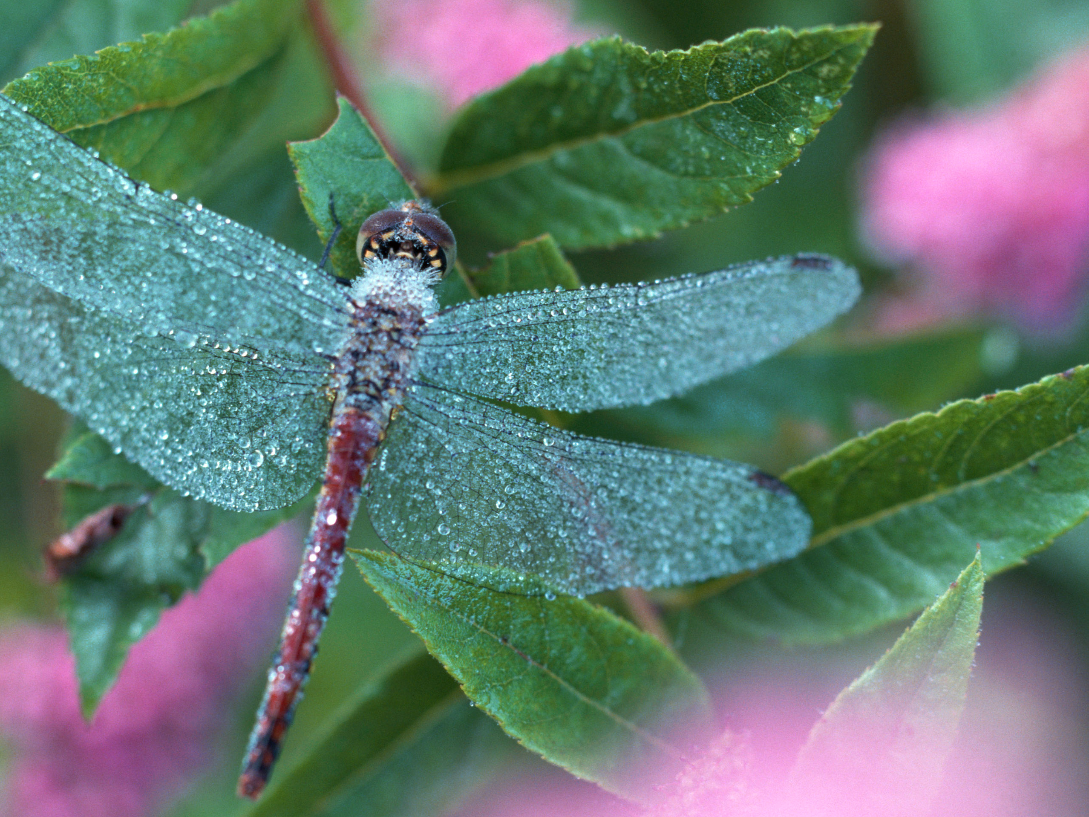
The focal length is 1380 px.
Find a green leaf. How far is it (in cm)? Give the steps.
Location: (643, 134)
Endpoints: (439, 191), (865, 51)
Apparent span = sqrt((865 - 439)**2 + (191 - 51)**2) = 448 px
Actual span ~ 2.6 cm
Distance = focal length * actual span / apparent span = 1380 * 2.6 / 448 = 8.0 cm
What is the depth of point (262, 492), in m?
0.082
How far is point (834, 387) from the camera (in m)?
0.108
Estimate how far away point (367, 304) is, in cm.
8.3
